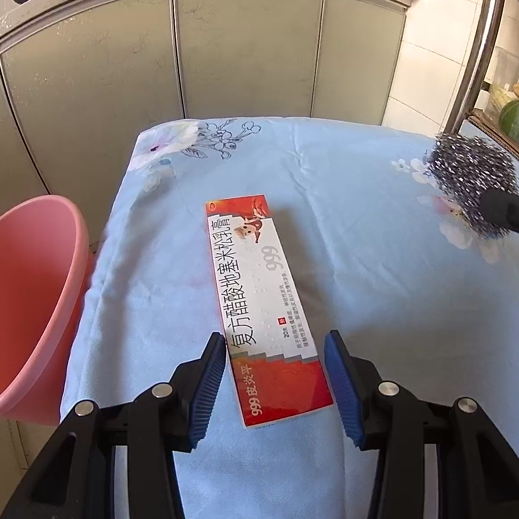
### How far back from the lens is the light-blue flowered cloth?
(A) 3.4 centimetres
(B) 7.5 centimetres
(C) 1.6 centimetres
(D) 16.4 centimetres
(D) 16.4 centimetres

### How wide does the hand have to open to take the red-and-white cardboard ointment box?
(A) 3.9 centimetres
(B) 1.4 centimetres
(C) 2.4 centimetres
(A) 3.9 centimetres

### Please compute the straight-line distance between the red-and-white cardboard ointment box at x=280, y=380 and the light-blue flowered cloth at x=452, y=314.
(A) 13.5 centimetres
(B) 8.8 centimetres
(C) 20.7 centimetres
(A) 13.5 centimetres

